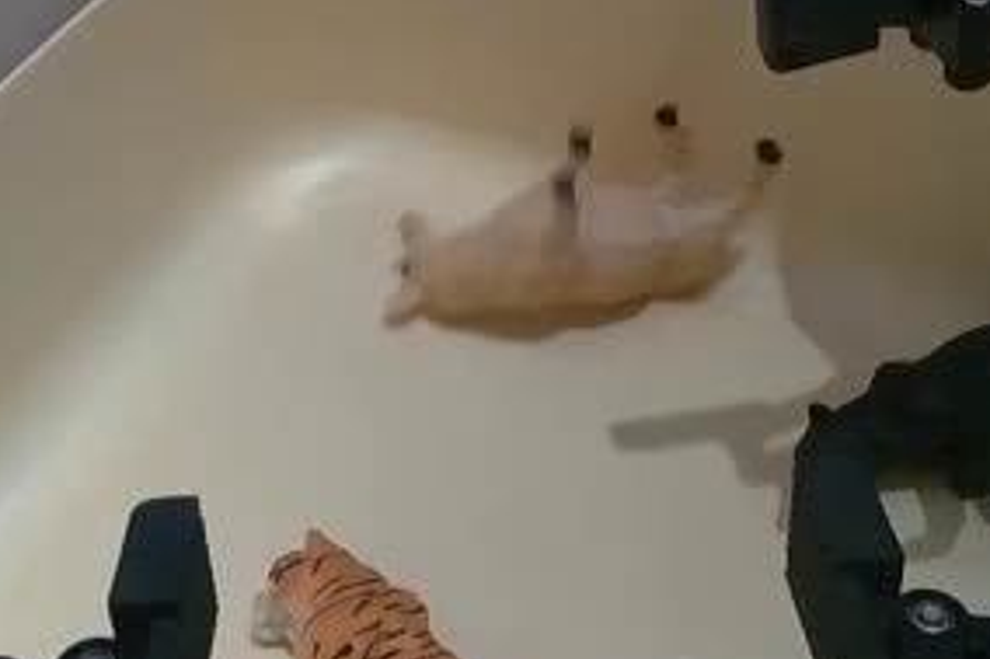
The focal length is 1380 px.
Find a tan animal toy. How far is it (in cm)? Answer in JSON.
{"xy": [573, 245], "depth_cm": 34.4}
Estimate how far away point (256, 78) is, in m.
0.371
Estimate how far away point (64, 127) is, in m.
0.319
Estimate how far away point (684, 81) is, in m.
0.335
